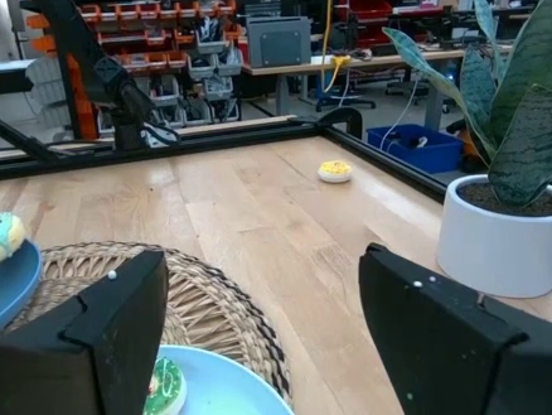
Q: fingertips—the plant pot near (500,250) distance?
a. 17.5 inches b. 12.1 inches c. 25.3 inches
A: b
